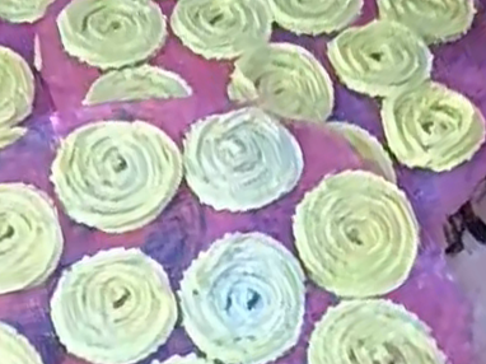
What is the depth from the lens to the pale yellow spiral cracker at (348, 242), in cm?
56.1
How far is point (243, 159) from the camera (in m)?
0.564
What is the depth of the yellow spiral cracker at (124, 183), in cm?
55.6
